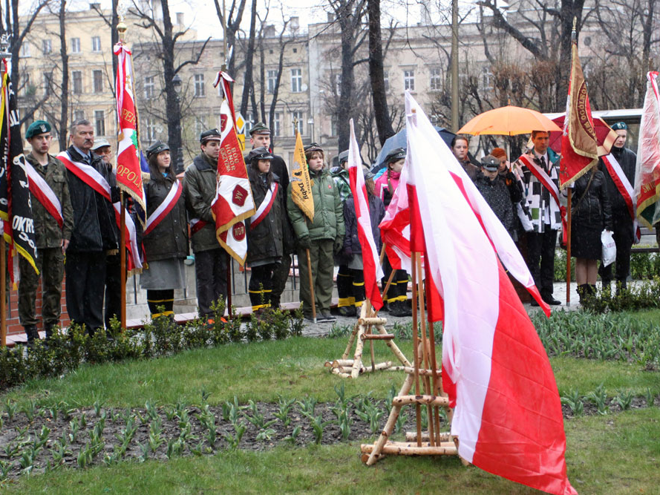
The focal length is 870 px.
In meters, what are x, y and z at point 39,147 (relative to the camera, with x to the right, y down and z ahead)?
(-2.92, -1.01, 8.73)

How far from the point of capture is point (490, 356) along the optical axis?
14.8 ft

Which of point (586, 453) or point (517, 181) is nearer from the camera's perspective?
point (586, 453)

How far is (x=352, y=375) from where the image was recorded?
7.36 meters

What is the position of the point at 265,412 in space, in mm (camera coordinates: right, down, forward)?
(-472, 1209, 6358)

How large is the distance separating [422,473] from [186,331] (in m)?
4.43

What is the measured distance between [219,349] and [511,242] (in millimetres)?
4580

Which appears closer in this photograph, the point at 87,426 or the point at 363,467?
the point at 363,467

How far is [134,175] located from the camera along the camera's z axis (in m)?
8.90

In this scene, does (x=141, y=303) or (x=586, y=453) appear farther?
(x=141, y=303)

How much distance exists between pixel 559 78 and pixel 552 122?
1522cm

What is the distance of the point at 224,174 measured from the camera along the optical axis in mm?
9892

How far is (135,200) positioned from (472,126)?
5628 millimetres

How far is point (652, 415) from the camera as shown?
19.6 feet

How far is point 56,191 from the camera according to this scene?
8779mm

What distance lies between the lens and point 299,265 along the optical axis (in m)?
11.5

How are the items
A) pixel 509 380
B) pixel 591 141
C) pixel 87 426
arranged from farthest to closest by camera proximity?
pixel 591 141 > pixel 87 426 > pixel 509 380

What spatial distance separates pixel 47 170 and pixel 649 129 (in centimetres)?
772

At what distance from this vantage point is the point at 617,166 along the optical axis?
1169cm

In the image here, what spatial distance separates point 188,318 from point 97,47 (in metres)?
67.9

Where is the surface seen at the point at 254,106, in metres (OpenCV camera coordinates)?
(-3.40, -6.33, 39.05)

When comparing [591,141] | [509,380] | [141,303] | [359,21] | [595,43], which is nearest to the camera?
[509,380]

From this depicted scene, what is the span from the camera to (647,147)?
11.6 meters
